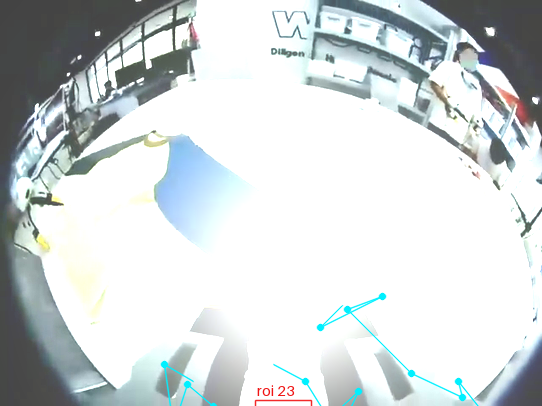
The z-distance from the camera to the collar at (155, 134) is 0.355 m.
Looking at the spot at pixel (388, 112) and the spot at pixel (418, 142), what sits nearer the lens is the spot at pixel (418, 142).
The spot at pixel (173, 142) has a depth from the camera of 0.329 m.
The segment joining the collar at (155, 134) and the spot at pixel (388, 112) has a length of 0.976 m.
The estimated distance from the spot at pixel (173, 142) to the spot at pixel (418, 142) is 0.803 m.
